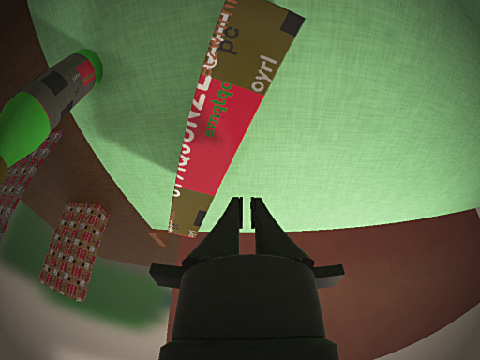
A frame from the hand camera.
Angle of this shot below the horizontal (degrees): 39
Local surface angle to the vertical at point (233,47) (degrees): 90
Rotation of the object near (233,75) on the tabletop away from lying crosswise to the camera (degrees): 70
